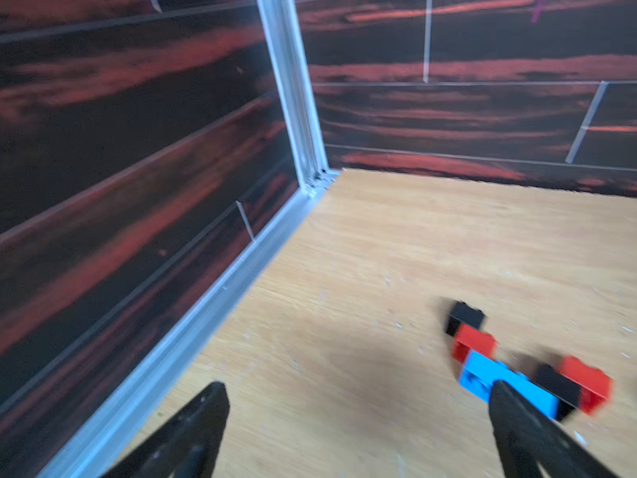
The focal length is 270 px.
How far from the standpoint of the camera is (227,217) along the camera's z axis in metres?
0.453

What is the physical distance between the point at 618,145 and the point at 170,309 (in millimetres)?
670

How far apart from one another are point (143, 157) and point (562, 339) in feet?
1.577

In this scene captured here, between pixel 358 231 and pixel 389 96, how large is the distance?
0.771 feet

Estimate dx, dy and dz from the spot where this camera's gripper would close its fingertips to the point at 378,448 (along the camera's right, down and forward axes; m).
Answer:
(0.037, 0.110, 0.120)

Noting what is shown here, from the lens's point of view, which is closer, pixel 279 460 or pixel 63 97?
pixel 279 460

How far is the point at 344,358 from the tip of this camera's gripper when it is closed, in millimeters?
193

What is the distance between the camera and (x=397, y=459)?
0.205 metres

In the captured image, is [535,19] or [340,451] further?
[535,19]

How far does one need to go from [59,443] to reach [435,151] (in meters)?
0.617

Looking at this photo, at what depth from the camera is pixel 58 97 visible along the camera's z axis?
26.3 cm

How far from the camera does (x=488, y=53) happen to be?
0.356 m

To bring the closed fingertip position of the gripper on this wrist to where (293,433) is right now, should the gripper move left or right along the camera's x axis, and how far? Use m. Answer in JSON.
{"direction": "left", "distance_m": 0.033}

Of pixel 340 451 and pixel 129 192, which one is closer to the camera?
pixel 340 451

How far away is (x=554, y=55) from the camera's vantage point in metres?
0.322

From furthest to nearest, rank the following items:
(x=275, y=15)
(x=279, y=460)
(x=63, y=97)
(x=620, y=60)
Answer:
(x=275, y=15) → (x=620, y=60) → (x=63, y=97) → (x=279, y=460)

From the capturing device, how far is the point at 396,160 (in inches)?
20.72

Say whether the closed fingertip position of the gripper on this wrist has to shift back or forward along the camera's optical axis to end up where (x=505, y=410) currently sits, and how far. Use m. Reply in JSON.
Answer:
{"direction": "back", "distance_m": 0.018}

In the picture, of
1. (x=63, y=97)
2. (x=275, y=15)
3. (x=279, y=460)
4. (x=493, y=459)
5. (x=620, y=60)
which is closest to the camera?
(x=493, y=459)

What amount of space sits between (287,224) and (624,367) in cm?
46.9

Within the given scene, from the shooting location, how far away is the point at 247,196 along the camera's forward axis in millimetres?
480

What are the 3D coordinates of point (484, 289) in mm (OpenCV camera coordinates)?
(197, 56, 294)

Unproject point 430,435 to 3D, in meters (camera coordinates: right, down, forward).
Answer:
(0.093, 0.152, 0.210)

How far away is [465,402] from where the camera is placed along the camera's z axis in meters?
0.220

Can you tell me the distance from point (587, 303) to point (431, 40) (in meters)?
0.385

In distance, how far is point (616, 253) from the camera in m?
0.289

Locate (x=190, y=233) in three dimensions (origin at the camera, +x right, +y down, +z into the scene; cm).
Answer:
(-17.5, -0.7, 40.2)
